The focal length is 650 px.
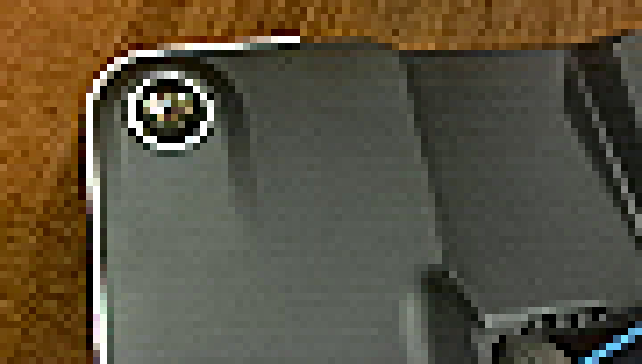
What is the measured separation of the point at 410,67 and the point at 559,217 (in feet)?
0.556

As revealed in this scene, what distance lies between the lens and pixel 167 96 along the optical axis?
45.7 cm

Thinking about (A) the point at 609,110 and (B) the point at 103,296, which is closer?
(B) the point at 103,296

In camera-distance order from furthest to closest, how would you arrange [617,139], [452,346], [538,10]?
[538,10]
[617,139]
[452,346]

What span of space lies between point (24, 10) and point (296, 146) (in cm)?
46.3

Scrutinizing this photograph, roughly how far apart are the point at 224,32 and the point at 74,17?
191 millimetres

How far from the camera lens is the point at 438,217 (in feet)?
1.573

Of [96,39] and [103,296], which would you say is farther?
[96,39]

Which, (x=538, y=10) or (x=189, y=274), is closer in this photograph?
(x=189, y=274)

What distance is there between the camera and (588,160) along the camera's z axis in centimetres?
50.9

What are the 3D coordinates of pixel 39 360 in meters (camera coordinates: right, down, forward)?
(-0.283, 0.182, 0.682)

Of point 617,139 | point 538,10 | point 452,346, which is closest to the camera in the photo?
point 452,346

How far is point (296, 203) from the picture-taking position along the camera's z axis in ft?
1.480

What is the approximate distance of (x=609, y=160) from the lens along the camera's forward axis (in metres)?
0.514

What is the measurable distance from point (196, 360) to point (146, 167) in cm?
13.0

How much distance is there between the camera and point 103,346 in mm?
407

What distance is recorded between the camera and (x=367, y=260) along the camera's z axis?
441 millimetres

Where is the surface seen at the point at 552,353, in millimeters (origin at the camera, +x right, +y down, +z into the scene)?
(142, 105, 381)

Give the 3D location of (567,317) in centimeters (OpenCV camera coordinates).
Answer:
(18.3, 10.1, 46.0)

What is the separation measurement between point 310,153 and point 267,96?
0.170 feet

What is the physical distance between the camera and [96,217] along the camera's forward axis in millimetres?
432

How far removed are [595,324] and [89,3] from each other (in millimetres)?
639

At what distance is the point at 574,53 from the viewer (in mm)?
543
